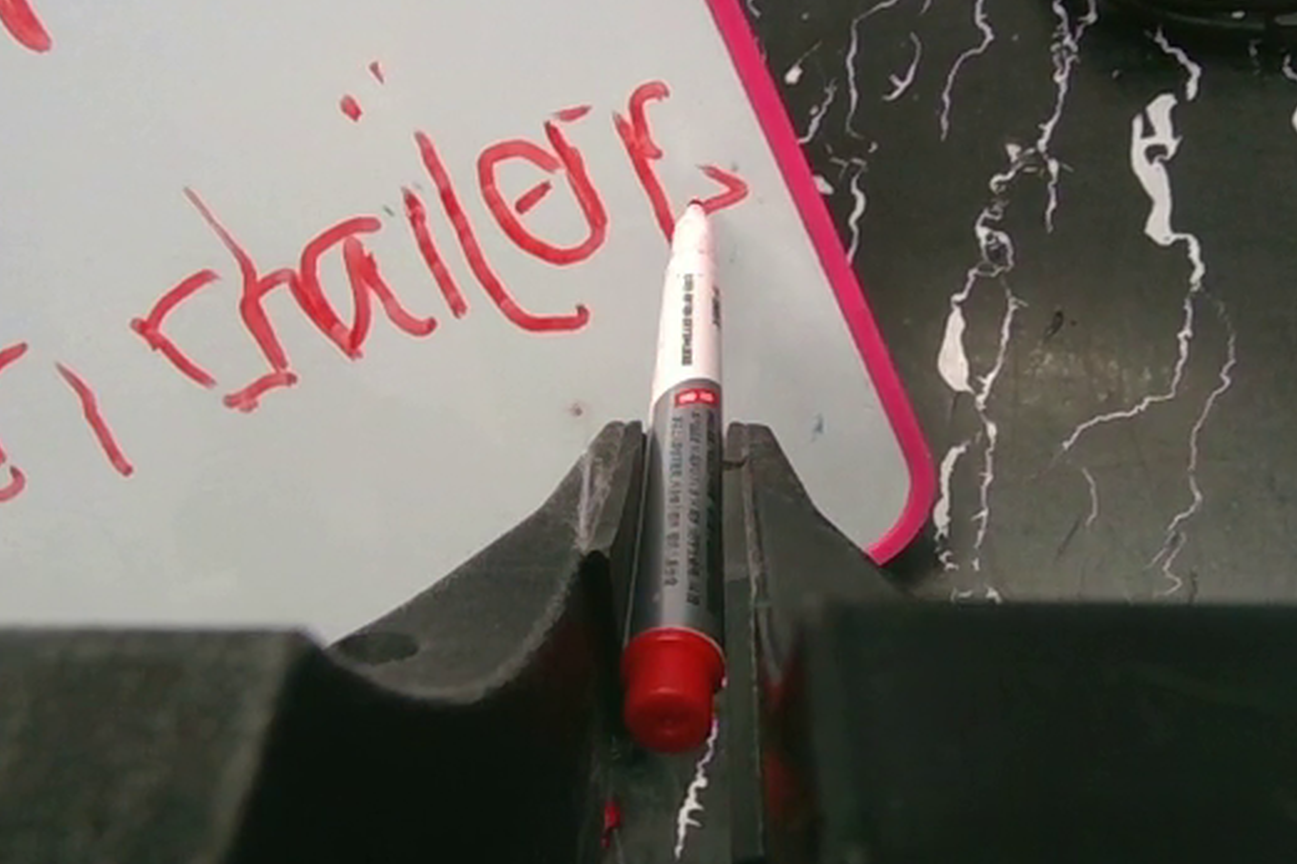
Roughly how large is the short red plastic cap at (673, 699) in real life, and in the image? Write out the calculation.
Physical size ≈ 1.1 cm
Endpoints: (673, 628), (673, 750)
Size in the image = 750 - 628 = 122 px
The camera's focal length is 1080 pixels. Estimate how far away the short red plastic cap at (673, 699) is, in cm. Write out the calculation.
Distance from the camera = focal length · physical size / size in the image = 1080 · 1.1 / 122 = 9.7 cm
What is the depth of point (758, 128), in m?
0.225
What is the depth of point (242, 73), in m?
0.216
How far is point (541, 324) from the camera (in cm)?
23.9
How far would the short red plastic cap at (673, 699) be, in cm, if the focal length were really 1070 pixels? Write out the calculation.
Distance from the camera = focal length · physical size / size in the image = 1070 · 1.1 / 122 = 9.6 cm
